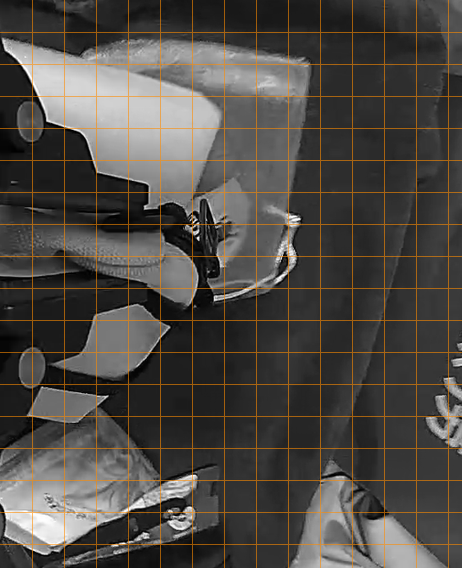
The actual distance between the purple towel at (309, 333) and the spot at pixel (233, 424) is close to 66 mm.
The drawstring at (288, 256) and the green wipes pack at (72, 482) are 138 mm apart.
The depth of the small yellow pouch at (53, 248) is 109 mm.
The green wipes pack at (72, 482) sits 204 mm from the camera.
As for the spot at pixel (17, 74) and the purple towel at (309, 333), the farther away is the purple towel at (309, 333).
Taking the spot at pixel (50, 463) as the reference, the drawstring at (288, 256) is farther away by 34 mm.
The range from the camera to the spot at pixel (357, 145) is 211 mm.
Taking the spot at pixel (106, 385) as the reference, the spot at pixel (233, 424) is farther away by 104 mm.
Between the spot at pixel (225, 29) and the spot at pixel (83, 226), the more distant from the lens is the spot at pixel (225, 29).
